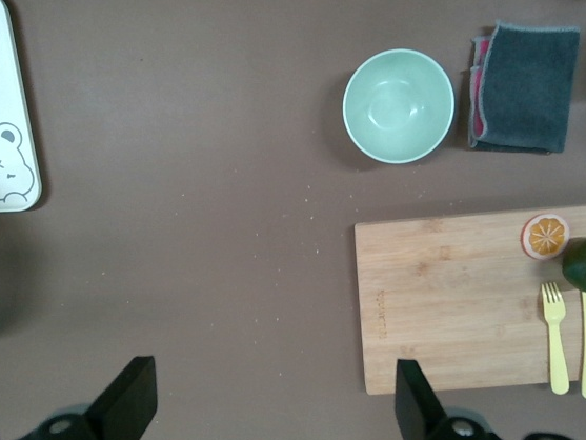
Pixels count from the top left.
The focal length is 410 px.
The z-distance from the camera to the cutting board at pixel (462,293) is 512 mm.
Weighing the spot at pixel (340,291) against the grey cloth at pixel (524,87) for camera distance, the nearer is the grey cloth at pixel (524,87).
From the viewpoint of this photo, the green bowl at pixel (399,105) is 471 mm away.
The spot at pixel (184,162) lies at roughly 518 mm from the camera.
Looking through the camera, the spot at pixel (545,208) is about 487 mm away.
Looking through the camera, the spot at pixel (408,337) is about 529 mm away.
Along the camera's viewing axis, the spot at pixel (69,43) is 498 mm out.
